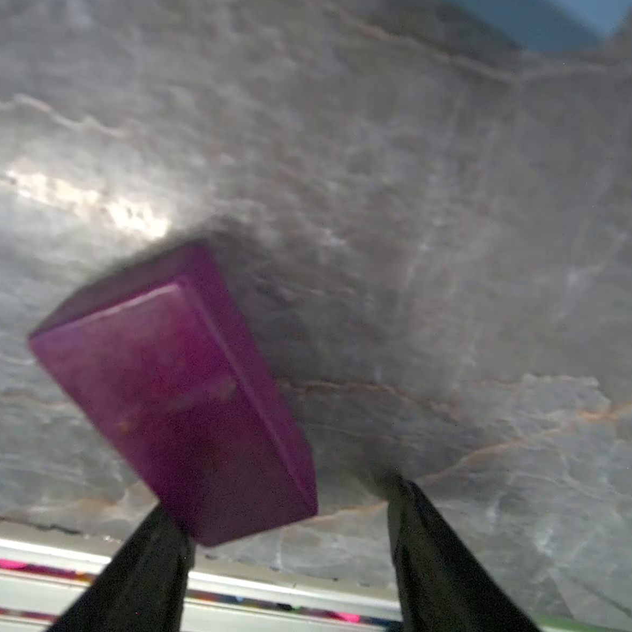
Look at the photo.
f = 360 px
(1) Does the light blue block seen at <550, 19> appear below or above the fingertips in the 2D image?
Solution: above
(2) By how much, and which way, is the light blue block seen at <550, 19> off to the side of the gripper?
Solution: right 3.1 centimeters
